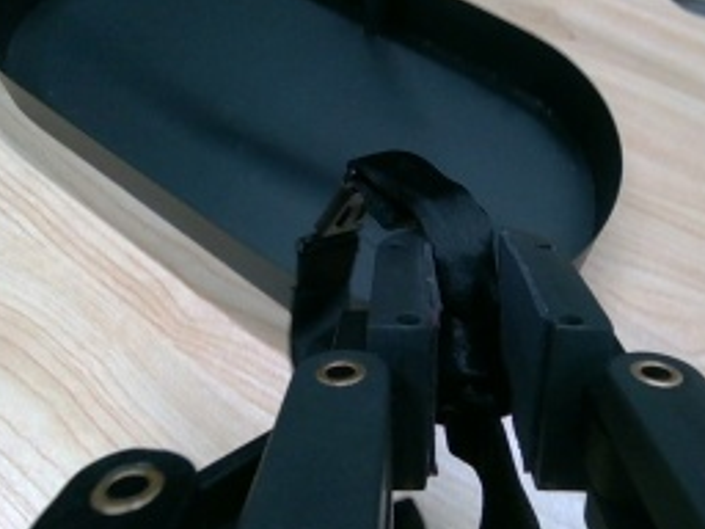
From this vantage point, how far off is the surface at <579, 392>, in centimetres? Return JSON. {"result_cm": 7.4}
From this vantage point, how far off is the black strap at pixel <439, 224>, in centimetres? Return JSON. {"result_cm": 11.3}
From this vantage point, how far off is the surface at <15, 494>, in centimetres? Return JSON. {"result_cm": 18.4}
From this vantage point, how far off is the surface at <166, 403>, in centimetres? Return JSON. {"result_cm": 19.7}
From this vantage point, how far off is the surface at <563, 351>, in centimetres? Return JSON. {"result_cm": 7.3}
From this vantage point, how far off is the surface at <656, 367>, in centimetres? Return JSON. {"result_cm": 6.9}
